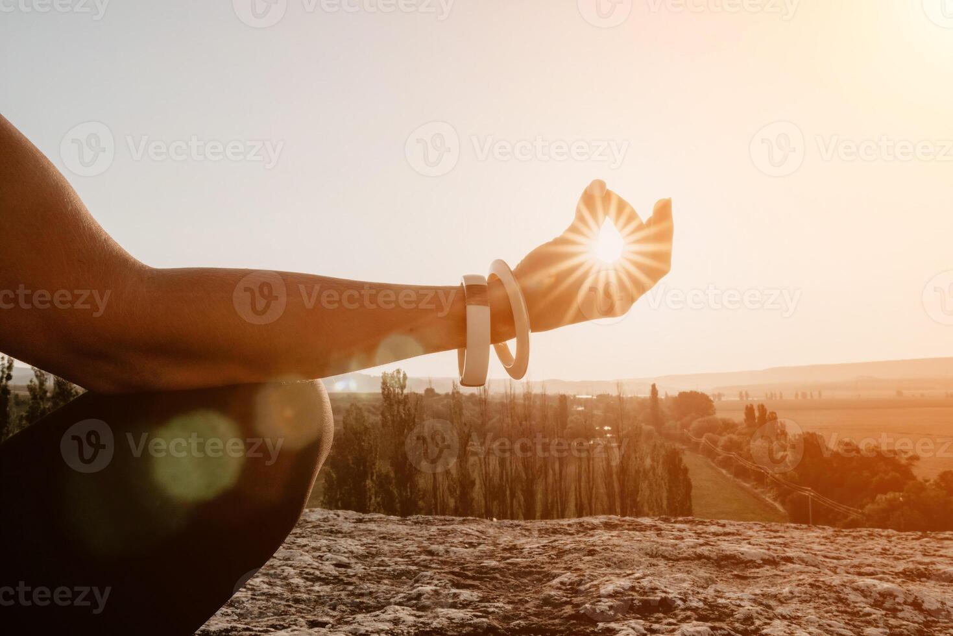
- Measure longest side of the white bangle bracelet at (518,319).
1) 1.9 inches
2) 4.9 inches
3) 3.1 inches
- 3) 3.1 inches
- So how far away from us is the white bangle bracelet at (518,319) in this picture?
1) 8.2 inches
2) 17.0 inches
3) 35.4 inches
4) 73.4 inches
- 2) 17.0 inches
